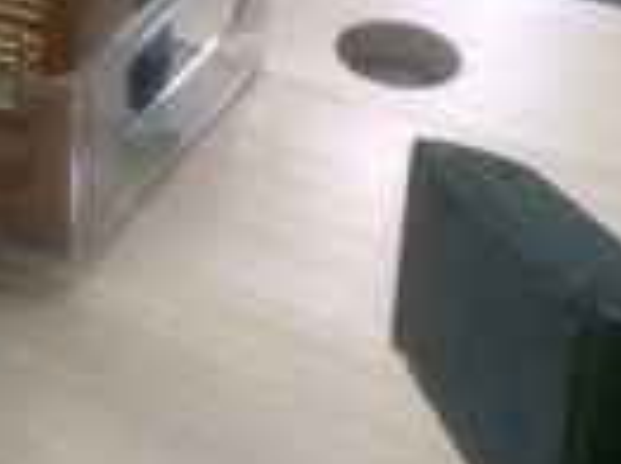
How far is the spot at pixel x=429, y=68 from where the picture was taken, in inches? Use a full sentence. The spot at pixel x=429, y=68 sits 16.8 inches from the camera.
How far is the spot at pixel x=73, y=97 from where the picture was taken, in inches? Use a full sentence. The spot at pixel x=73, y=97 sits 10.0 inches from the camera.
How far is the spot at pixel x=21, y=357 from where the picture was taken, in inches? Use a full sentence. The spot at pixel x=21, y=357 sits 11.1 inches from the camera.
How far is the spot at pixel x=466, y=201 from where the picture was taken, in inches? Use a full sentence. The spot at pixel x=466, y=201 sits 3.7 inches from the camera.
